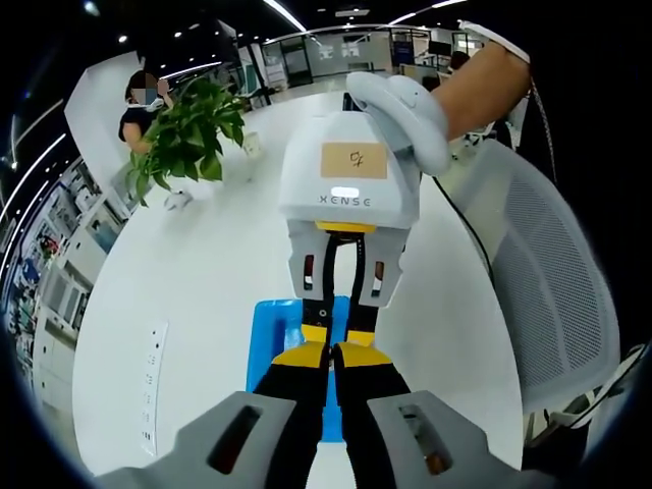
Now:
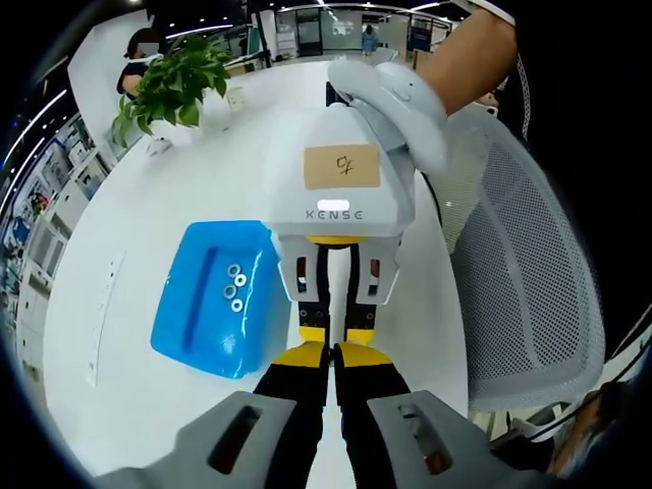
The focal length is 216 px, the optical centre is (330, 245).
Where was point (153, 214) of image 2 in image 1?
[193, 278]
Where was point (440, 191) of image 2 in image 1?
[472, 225]
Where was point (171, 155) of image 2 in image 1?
[194, 209]
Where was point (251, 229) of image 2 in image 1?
hidden
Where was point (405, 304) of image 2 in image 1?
[466, 338]
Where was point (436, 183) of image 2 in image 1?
[467, 218]
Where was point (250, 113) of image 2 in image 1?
[269, 160]
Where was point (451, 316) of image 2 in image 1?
[500, 339]
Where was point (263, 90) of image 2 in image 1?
[273, 131]
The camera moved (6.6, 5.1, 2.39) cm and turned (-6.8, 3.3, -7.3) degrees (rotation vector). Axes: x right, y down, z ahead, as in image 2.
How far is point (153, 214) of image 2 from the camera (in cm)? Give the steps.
In image 1: (193, 278)
Lens distortion: too large to triangulate
Depth ≈ 33.3 cm
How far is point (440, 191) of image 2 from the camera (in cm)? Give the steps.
In image 1: (472, 225)
Lens distortion: too large to triangulate
Depth ≈ 35.1 cm
